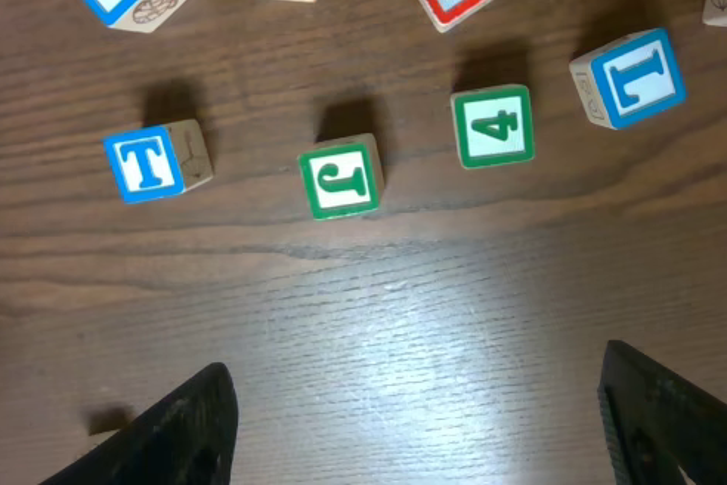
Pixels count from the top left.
If you tore the picture into two strips with a vertical tear separating the block seen at (625, 76) from the cube seen at (160, 160), which strip would the block seen at (625, 76) be on, the right or left strip?
right

Would pulling the block seen at (625, 76) toward the cube seen at (160, 160) mean dragging it to the left in the image?
yes

